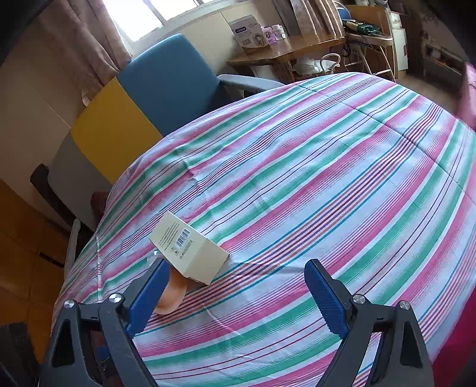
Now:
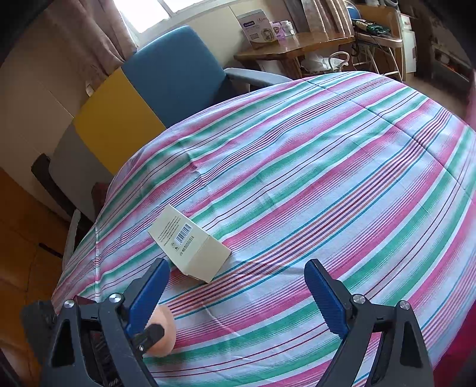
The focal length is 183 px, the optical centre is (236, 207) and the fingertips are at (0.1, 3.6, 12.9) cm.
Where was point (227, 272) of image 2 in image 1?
[225, 274]
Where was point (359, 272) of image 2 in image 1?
[353, 268]
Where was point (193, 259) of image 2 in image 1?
[193, 262]
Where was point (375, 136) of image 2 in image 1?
[365, 136]
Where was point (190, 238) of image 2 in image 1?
[189, 242]
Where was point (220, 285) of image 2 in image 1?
[220, 286]
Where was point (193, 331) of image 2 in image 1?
[194, 332]
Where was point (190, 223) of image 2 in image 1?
[189, 228]
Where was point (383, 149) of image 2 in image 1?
[373, 149]
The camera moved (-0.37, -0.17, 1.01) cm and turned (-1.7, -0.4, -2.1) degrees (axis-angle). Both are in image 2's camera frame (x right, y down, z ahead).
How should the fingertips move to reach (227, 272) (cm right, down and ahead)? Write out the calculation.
Match in image 1: (225, 274)
Lens distortion: small
With the camera's turn undone = (225, 274) rotated by (1.7, 0.4, 2.1) degrees = (224, 267)
Shift in y = 267 − 272 = -5 px, too small to triangulate
Depth by eye ≈ 20.6 cm
Right of the camera ≈ -1.1 cm
Down from the camera ≈ 7.6 cm
Offset = (right, down, depth) − fingertips = (-1.1, 7.6, 20.6) − (0.1, 3.6, 12.9) = (-1.2, 4.0, 7.7) cm
Between the fingers? no
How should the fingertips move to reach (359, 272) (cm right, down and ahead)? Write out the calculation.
Match in image 1: (353, 268)
Lens distortion: too large to triangulate
Depth by eye ≈ 14.0 cm
Right of the camera ≈ 11.9 cm
Down from the camera ≈ 6.2 cm
Offset = (right, down, depth) − fingertips = (11.9, 6.2, 14.0) − (0.1, 3.6, 12.9) = (11.8, 2.6, 1.1) cm
Between the fingers? no
